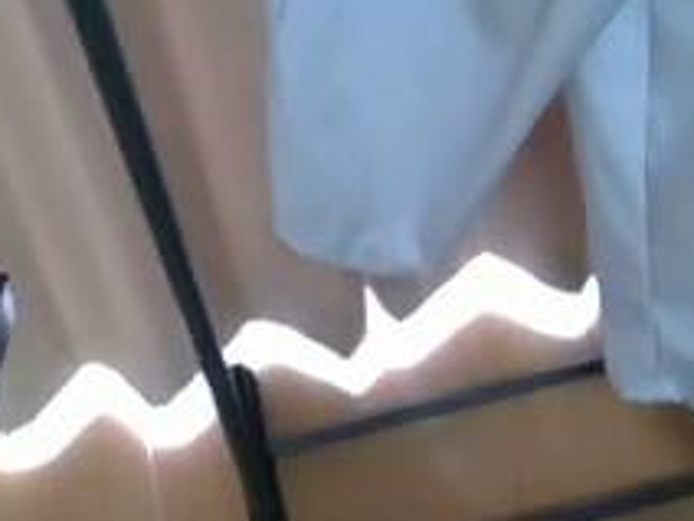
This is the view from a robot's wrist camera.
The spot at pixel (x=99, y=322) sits 1142 mm from the camera.
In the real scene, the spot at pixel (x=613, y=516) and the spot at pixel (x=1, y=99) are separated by 686 mm, point to point.
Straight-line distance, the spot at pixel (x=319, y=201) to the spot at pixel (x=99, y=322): 339 mm.
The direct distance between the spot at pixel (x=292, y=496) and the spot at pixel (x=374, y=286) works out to 238 mm.
